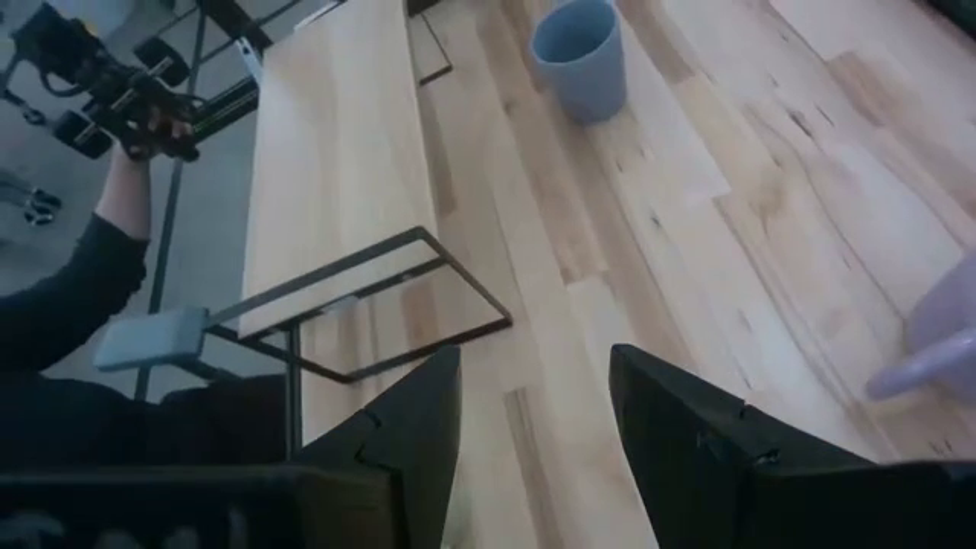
Input: how much do we shift the wrist sideways to center the fingers on the lilac mug at [953, 296]
Report lengths in millimetres. A rough figure will do. Leave out the unit. Count right as positive.
Output: 265
Input: Along the gripper's forward direction, how far do the fingertips have left to the lilac mug at [953, 296] (millimetres)? A rough figure will do. Leave out the unit.
Output: 174
